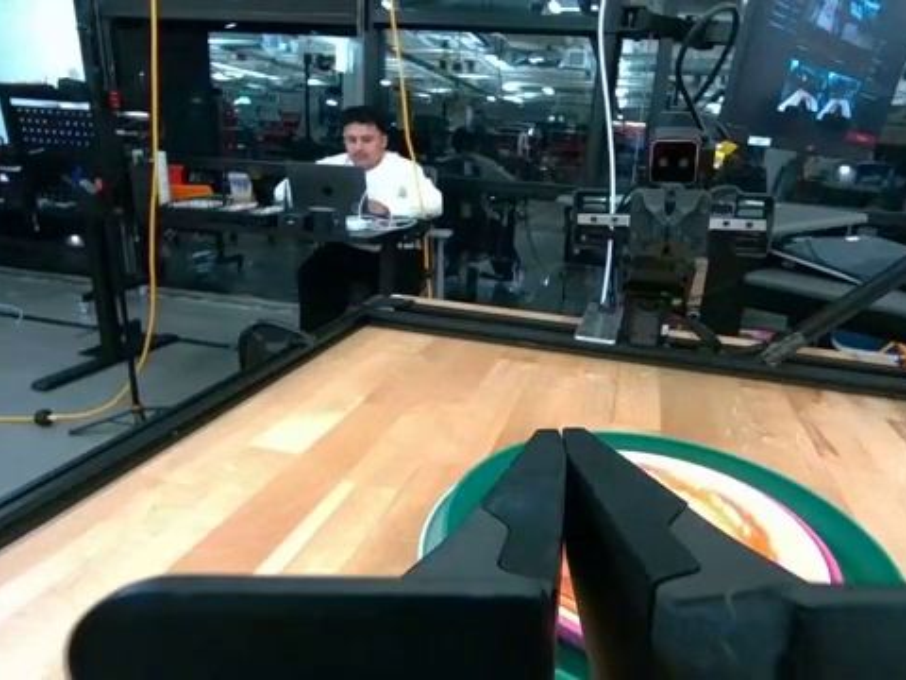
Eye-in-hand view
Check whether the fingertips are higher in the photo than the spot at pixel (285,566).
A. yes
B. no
A
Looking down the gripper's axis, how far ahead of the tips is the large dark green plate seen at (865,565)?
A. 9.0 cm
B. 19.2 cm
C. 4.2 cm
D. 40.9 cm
B
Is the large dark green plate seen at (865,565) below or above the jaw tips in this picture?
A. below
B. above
A
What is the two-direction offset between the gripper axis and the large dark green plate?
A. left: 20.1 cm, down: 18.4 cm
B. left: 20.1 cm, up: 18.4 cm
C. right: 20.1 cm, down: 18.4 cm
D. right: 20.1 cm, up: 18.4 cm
C
